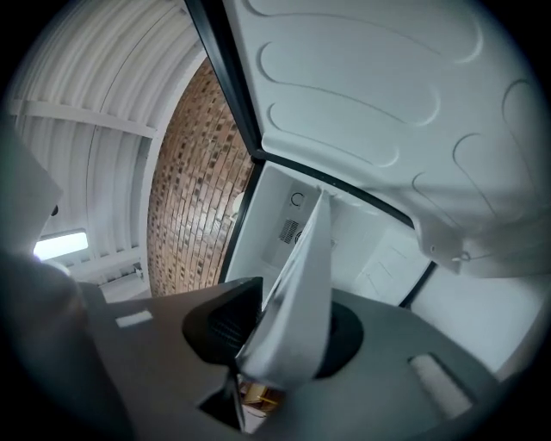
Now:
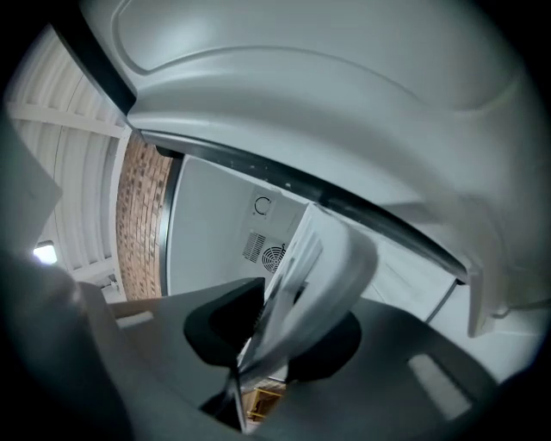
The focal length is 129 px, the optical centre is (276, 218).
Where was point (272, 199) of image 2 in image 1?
[305, 194]
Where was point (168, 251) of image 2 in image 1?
[243, 223]
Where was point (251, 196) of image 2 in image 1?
[289, 192]
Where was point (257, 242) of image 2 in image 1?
[291, 227]
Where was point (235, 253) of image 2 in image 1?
[273, 236]
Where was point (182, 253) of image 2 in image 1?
[249, 226]
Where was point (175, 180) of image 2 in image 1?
[256, 177]
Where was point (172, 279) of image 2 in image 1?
[239, 245]
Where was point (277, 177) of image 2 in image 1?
[330, 181]
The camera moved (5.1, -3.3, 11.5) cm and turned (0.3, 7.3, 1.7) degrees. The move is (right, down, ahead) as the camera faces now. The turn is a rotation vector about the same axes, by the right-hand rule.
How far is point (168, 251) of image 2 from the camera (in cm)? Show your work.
In image 1: (243, 223)
Lens distortion: too large to triangulate
Estimated depth: about 15.6 cm
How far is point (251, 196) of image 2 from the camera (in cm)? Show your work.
In image 1: (289, 192)
Lens distortion: small
With the camera's turn undone = (289, 192) rotated by (-0.3, -7.3, -1.7) degrees = (272, 193)
Shift in x = 272 - 251 = 21 px
Pixels from centre = 272 - 276 = -4 px
Depth = (focal length * move right - pixels from centre * move ahead) / shift = (129 * 5.1 - (-4) * 11.5) / 21 = (657.9 - (-46)) / 21 = 703.9 / 21 = 33.5 cm
